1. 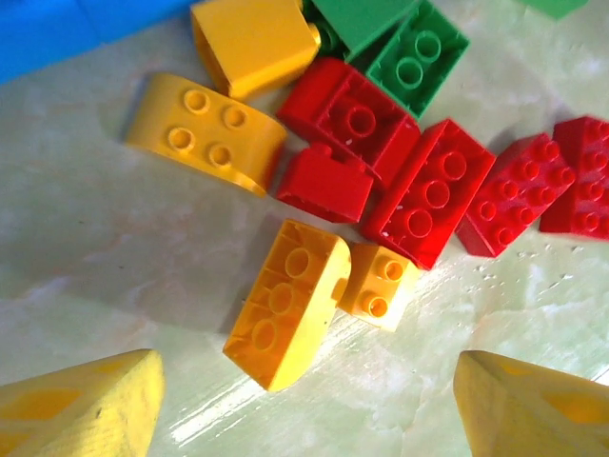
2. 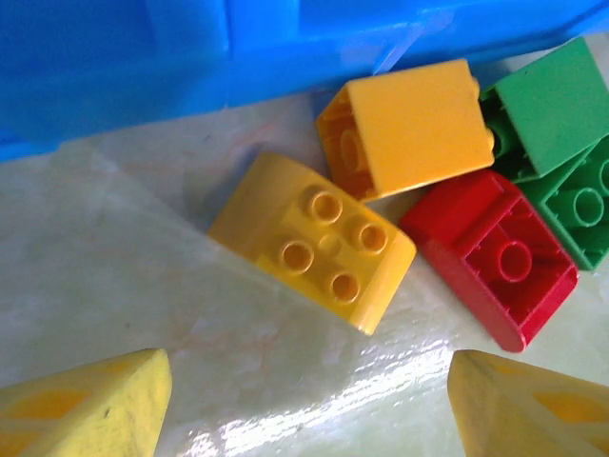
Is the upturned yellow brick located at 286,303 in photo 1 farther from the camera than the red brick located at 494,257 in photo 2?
Yes.
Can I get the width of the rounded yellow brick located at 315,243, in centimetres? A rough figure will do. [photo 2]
About 3 centimeters.
